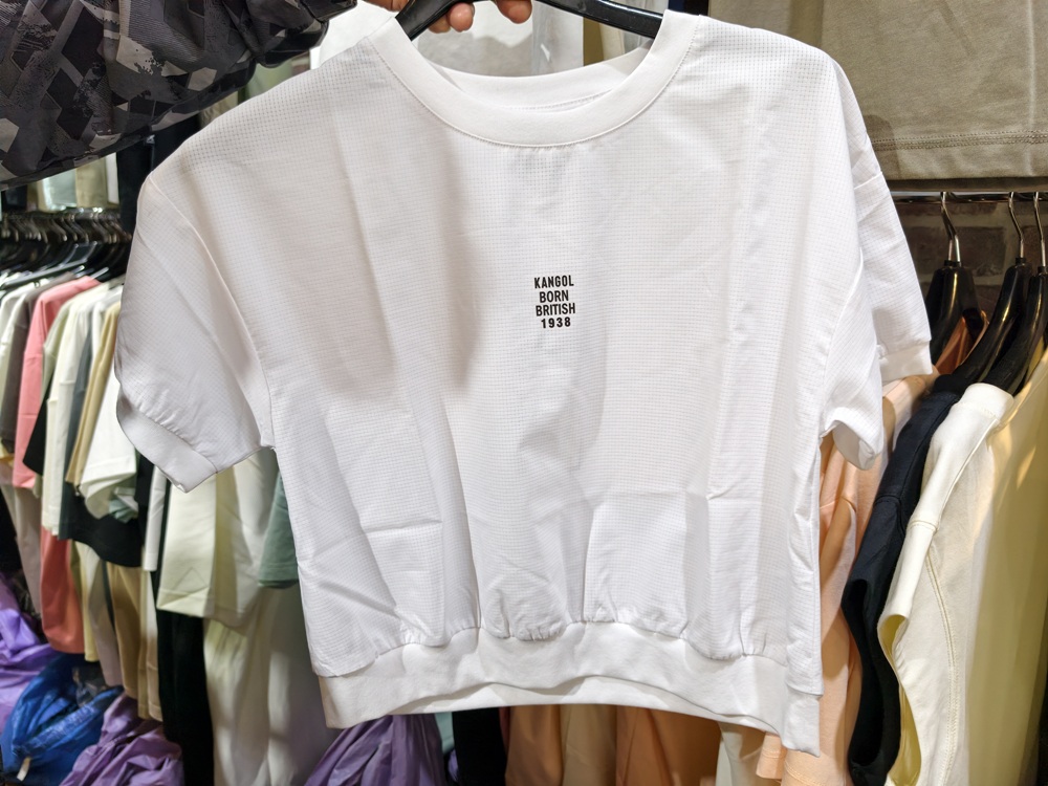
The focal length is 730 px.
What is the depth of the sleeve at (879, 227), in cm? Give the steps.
Edges: (840, 71), (889, 383)
Real span: about 24.3 cm
Apparent span = sqrt((889 - 840)^2 + (383 - 71)^2) = 316 px
Distance from the camera = focal length * real span / apparent span = 730 * 24.3 / 316 = 56.1 cm
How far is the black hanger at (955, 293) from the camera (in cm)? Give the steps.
Edges: (942, 192), (959, 364)
Real span: about 19.7 cm
Apparent span = sqrt((959 - 942)^2 + (364 - 192)^2) = 173 px
Distance from the camera = focal length * real span / apparent span = 730 * 19.7 / 173 = 83.1 cm
